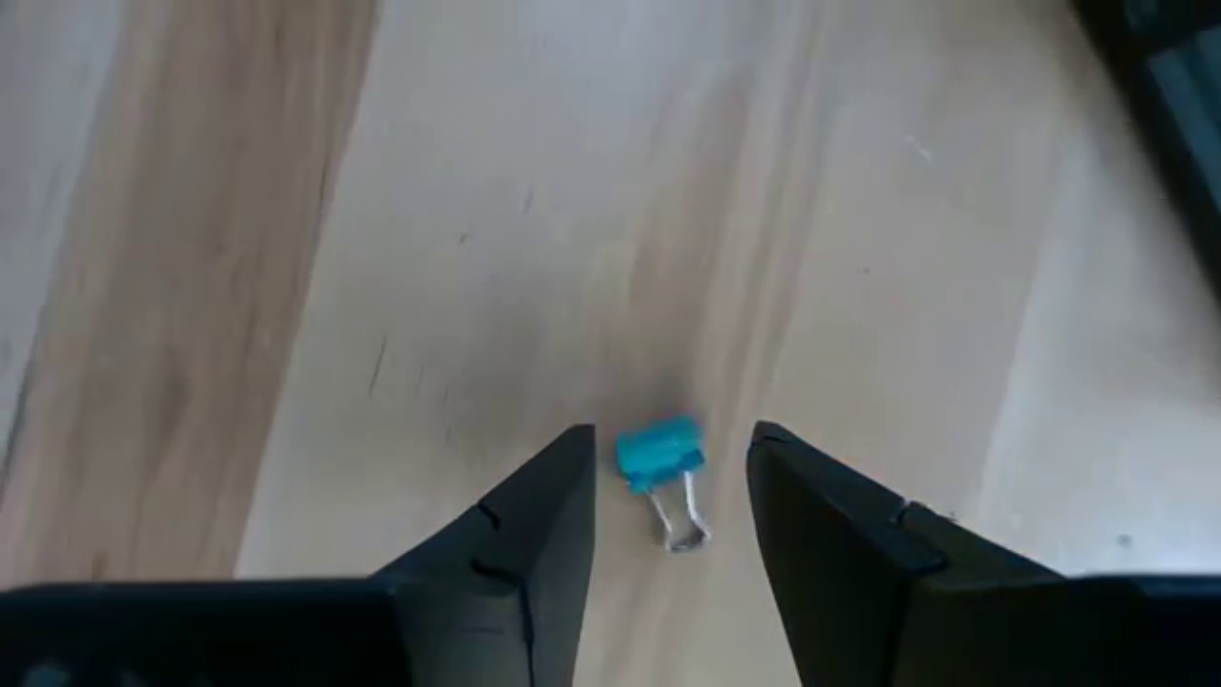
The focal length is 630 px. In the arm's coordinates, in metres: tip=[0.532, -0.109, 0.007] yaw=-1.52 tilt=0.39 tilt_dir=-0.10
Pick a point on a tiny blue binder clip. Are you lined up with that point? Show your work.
Tiny blue binder clip: pixel (661, 455)
Spot straight below the gripper: (682, 450)
Offset right in the image ≈ -0.004 m
Offset up in the image ≈ -0.001 m
Image right, in the arm's axes = (cos(yaw), sin(yaw)) = (cos(-1.52), sin(-1.52)) = (0.051, -0.999)
Image up, in the arm's axes = (-sin(yaw), cos(yaw)) = (0.999, 0.051)
Move = offset right × image right + offset up × image up = -0.004 × (0.051, -0.999) + (-0.001) × (0.999, 0.051) = (-0.001, 0.004) m
Goal = tip + move = (0.532, -0.109) + (-0.001, 0.004) = (0.531, -0.105) m
Distance to move = √((-0.001)² + 0.004²) = 0.004 m
Lined up (within 0.02 m)? 0.004 < 0.02, so yes
